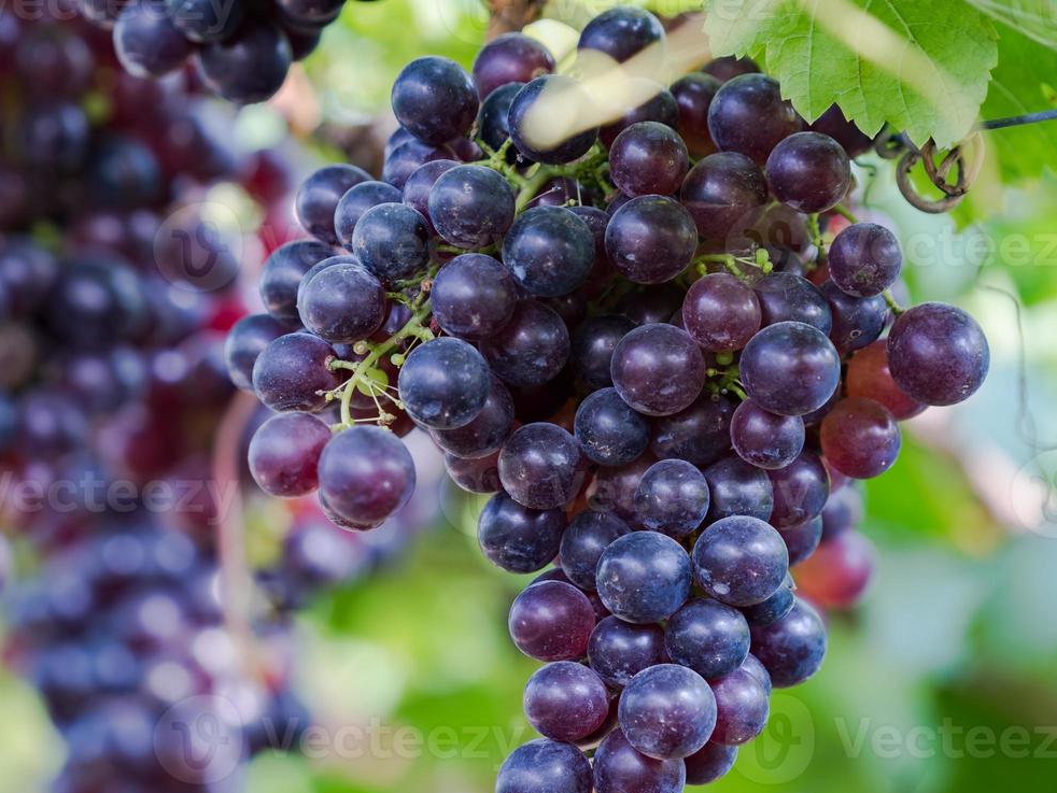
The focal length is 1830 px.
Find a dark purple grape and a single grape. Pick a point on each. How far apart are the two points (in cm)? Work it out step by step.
Dark purple grape: at (366, 475), depth ≈ 30.8 cm
Single grape: at (938, 354), depth ≈ 32.5 cm
Offset across the image ≈ 10.5 cm
Depth offset = 32.5 − 30.8 = 1.7 cm
Distance = √(offset across the image² + depth offset²) = √(10.5² + 1.7²) = 10.6 cm
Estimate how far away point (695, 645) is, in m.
0.314
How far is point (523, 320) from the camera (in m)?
0.325
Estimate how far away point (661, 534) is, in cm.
32.1
